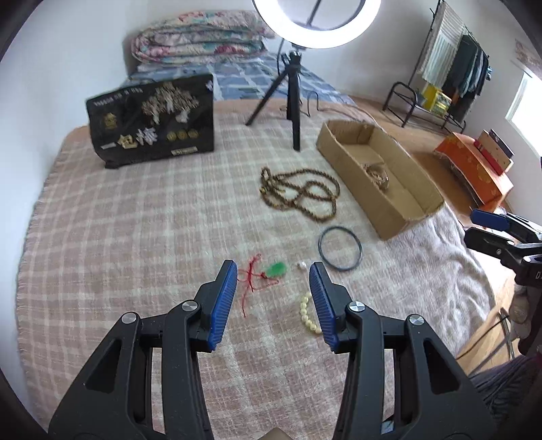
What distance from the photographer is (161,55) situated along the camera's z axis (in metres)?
0.700

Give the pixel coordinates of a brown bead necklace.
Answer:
(300,193)

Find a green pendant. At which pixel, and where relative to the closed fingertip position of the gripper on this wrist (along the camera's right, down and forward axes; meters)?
(267, 273), offset (-0.005, 0.038, 0.115)

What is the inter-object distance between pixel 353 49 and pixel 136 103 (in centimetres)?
194.3

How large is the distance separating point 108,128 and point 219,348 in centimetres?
37.7

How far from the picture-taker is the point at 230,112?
0.471 metres

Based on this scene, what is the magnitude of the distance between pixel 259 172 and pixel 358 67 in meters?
1.956

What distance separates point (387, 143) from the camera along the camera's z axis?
41.4 cm

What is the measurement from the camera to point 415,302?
24.1 cm

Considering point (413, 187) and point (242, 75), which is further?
point (242, 75)

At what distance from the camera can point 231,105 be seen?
0.500 meters

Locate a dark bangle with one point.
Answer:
(339, 248)

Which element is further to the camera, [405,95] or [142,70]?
[405,95]

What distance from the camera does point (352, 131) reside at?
431 millimetres

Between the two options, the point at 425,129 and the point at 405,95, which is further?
the point at 425,129

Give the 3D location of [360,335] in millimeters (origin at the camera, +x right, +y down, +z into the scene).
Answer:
(31, 42, 59)

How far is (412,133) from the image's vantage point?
5.004ft

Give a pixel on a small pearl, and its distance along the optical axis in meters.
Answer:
(300, 265), 0.255 meters

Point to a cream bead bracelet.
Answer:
(305, 316)

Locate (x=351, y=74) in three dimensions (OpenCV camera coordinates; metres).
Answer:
(0.766, -1.330, 1.569)

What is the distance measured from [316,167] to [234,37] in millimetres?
946

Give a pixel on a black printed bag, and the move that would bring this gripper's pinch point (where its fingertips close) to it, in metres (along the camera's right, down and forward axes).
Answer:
(152, 122), offset (-0.203, -0.191, 0.159)

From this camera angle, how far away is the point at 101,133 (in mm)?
254
